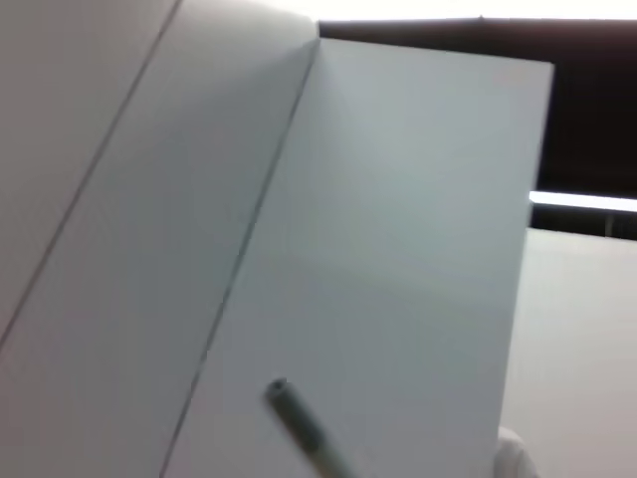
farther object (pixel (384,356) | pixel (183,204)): pixel (384,356)
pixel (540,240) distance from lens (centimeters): 310.2
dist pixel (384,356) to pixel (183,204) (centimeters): 33.3
